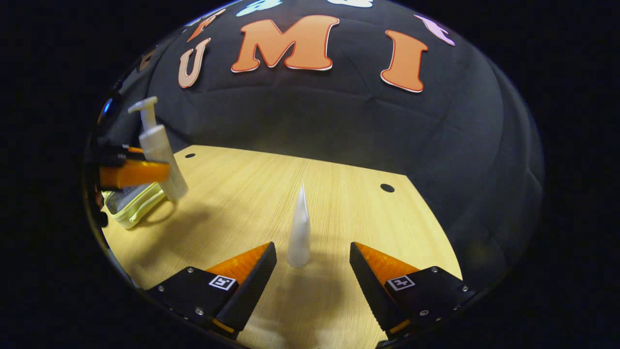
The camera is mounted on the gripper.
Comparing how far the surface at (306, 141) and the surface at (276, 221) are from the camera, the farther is the surface at (306, 141).
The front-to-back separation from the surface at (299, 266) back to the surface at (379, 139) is 10.6 inches.
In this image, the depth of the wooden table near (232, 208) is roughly 12.7 inches.
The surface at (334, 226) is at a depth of 12.6 inches.
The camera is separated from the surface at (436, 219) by 13.6 inches.
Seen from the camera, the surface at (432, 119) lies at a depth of 14.8 inches.
